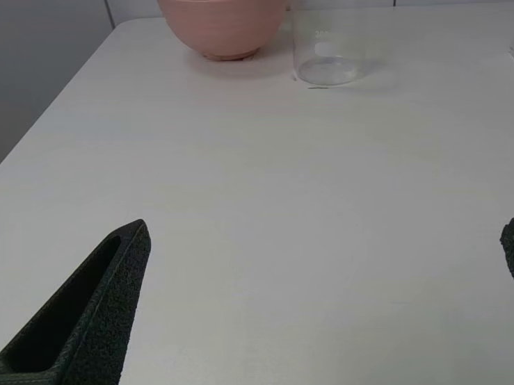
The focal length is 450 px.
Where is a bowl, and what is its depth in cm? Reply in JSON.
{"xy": [225, 28], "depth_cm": 46.1}
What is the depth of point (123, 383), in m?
0.227
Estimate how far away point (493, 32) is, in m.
0.518
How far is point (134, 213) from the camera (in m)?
0.325
